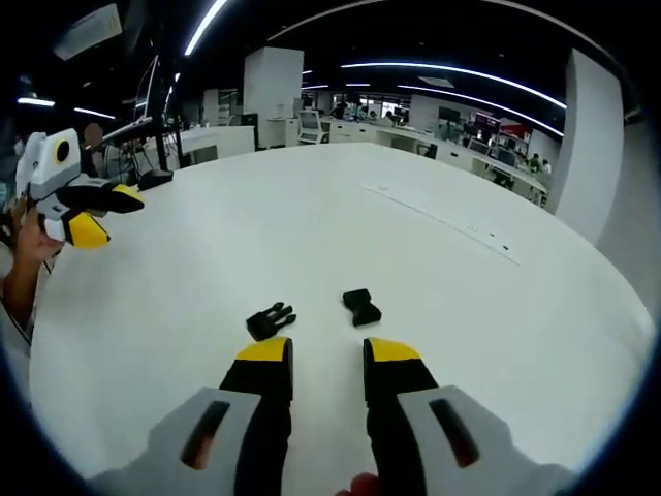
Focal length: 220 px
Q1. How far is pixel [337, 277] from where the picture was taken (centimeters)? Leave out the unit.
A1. 17.9

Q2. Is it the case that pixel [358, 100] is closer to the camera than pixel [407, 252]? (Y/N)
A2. N

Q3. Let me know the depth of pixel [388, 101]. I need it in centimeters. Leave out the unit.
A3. 440.3

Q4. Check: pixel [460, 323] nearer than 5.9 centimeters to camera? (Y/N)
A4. N

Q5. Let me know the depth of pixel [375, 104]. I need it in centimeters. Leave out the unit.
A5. 454.6

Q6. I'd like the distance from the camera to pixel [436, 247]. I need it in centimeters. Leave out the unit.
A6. 22.3

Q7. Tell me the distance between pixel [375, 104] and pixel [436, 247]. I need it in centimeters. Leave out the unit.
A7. 573.0

